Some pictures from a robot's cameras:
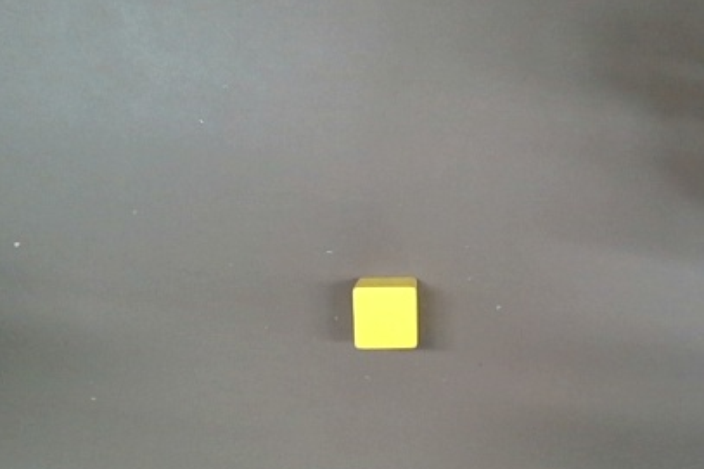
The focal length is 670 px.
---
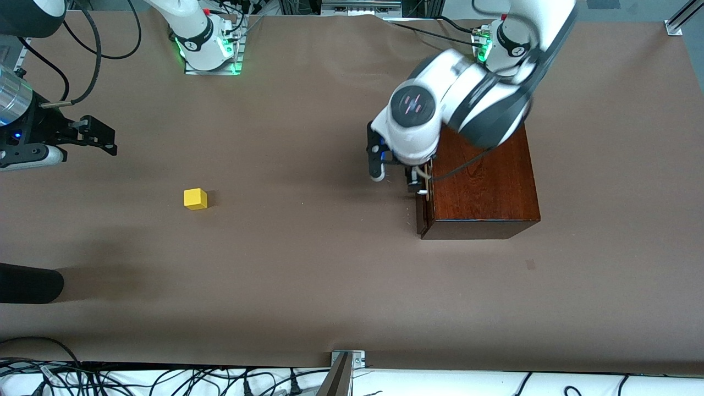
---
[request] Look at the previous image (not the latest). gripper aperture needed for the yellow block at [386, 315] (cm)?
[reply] 5.2 cm
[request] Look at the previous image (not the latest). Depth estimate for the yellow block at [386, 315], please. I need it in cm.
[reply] 52.1 cm
